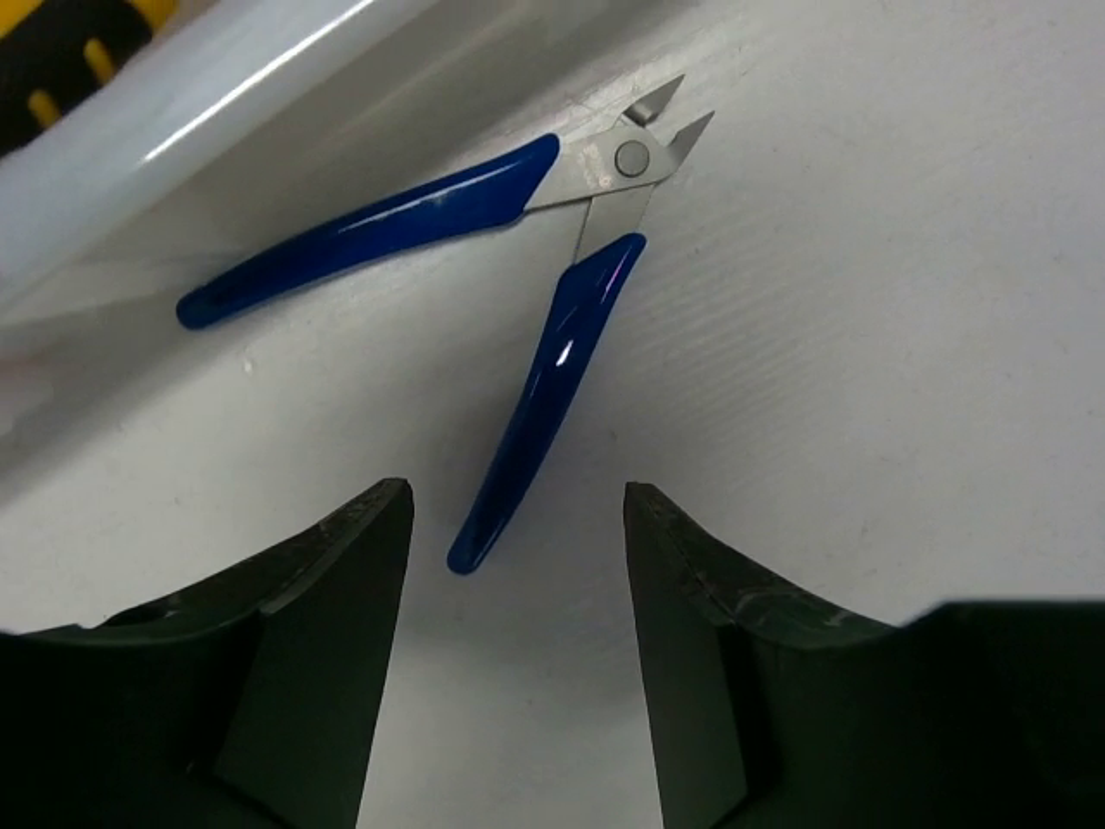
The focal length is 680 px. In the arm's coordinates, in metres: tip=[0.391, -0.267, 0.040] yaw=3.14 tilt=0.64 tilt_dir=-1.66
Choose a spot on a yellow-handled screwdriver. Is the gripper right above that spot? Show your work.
Yellow-handled screwdriver: at (63, 47)
Spot straight below the gripper: (514, 469)
Error right in the picture: about -0.051 m
Error up in the picture: about 0.076 m
Picture right, in the arm's axes = (cos(yaw), sin(yaw)) = (cos(3.14), sin(3.14)) = (-1.000, 0.002)
Picture up, in the arm's axes = (-sin(yaw), cos(yaw)) = (-0.002, -1.000)
Move = error right * picture right + error up * picture up = -0.051 * (-1.000, 0.002) + 0.076 * (-0.002, -1.000) = (0.051, -0.076) m
New position = tip + move = (0.391, -0.267) + (0.051, -0.076) = (0.442, -0.343) m
Length of the move = sqrt(0.051^2 + (-0.076)^2) = 0.092 m
Lined up (within 0.02 m)? 0.092 >= 0.02, so no
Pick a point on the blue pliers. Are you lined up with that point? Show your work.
Blue pliers: at (612, 168)
Spot straight below the gripper: (514, 469)
Error right in the picture: about 0.023 m
Error up in the picture: about 0.070 m
Picture right, in the arm's axes = (cos(yaw), sin(yaw)) = (cos(3.14), sin(3.14)) = (-1.000, 0.002)
Picture up, in the arm's axes = (-sin(yaw), cos(yaw)) = (-0.002, -1.000)
Move = error right * picture right + error up * picture up = 0.023 * (-1.000, 0.002) + 0.070 * (-0.002, -1.000) = (-0.023, -0.070) m
New position = tip + move = (0.391, -0.267) + (-0.023, -0.070) = (0.368, -0.337) m
Length of the move = sqrt((-0.023)^2 + (-0.070)^2) = 0.074 m
Lined up (within 0.02 m)? 0.074 >= 0.02, so no
